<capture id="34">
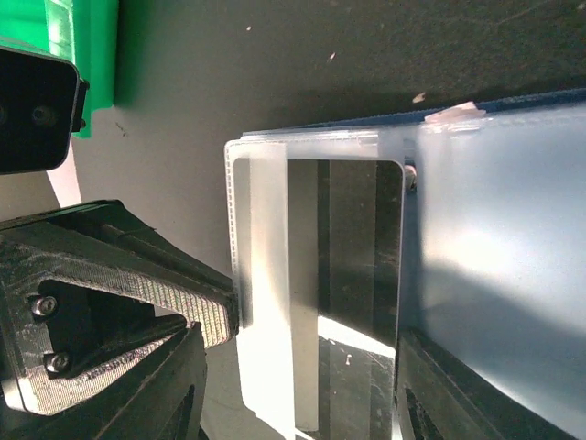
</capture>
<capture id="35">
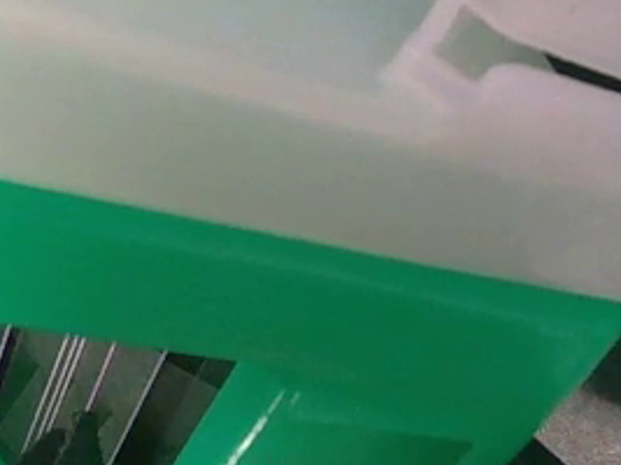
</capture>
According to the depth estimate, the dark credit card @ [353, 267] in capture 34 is 93 millimetres from the camera.
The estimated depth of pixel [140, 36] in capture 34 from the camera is 225 millimetres.
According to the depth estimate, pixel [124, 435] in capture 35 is 139 millimetres from the camera.
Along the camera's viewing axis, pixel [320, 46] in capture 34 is 107 millimetres out.
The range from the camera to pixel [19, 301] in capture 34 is 112 millimetres.
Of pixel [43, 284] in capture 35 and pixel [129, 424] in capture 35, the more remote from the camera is pixel [129, 424] in capture 35.
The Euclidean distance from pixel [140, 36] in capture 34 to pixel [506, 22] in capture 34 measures 223 millimetres.
